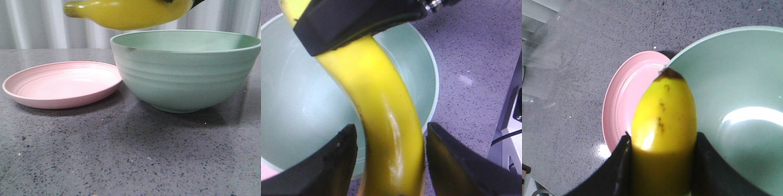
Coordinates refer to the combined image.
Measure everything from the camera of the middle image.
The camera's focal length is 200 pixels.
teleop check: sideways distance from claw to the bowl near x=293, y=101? Roughly 11.4 centimetres to the left for the bowl near x=293, y=101.
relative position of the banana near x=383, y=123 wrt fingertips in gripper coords 0.4 centimetres to the left, 2.2 centimetres up and 1.1 centimetres back to reach the banana near x=383, y=123.
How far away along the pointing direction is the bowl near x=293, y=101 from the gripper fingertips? 12.4 centimetres.
